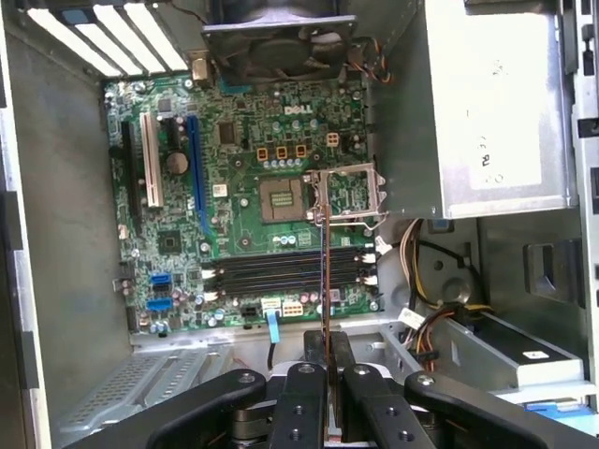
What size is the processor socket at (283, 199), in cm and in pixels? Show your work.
True size ≈ 4.0 cm
Opposite edges: (261, 201), (303, 198)
Size in pixels = √((303 − 261)² + (201 − 198)²) = 42 px
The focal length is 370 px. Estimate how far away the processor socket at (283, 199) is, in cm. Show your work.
Distance from the camera = focal length × true size ÷ size in pixels = 370 × 4.0 ÷ 42 = 35.2 cm
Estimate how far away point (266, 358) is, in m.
0.37
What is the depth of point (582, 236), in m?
0.21
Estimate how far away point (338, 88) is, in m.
0.35
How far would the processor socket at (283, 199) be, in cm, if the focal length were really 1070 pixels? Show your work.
Distance from the camera = focal length × true size ÷ size in pixels = 1070 × 4.0 ÷ 42 = 101.9 cm
